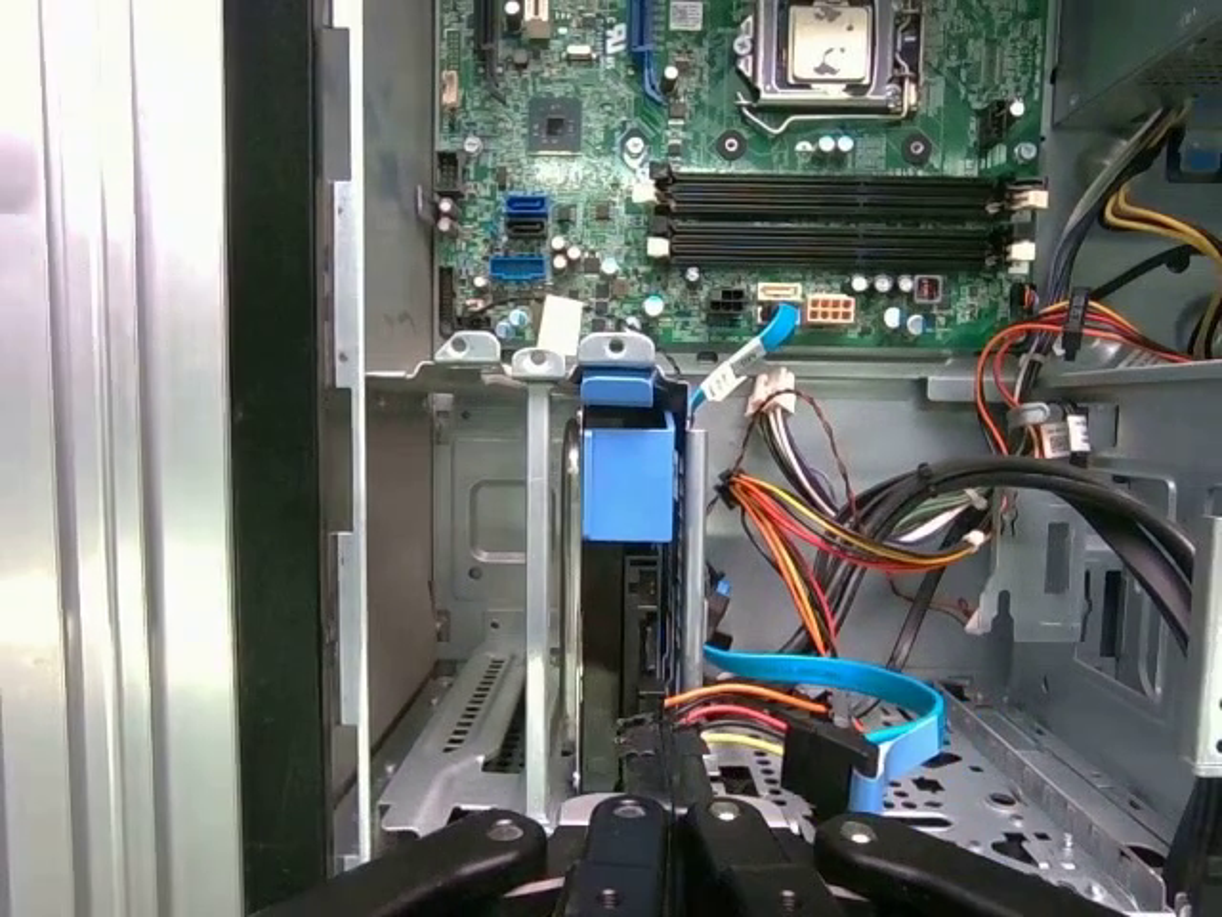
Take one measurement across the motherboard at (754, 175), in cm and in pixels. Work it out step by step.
Actual span ~ 24.7 cm
Opposite edges: (434, 175), (1039, 175)
Span in pixels = 1039 - 434 = 605 px
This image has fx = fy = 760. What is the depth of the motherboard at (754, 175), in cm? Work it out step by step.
Depth = focal length * actual span / span in pixels = 760 * 24.7 / 605 = 31.0 cm
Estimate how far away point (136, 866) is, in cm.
35.1
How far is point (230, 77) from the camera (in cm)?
15.5
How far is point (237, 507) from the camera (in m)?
0.162
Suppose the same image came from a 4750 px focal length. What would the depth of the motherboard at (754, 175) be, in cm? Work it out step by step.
Depth = focal length * actual span / span in pixels = 4750 * 24.7 / 605 = 193.9 cm
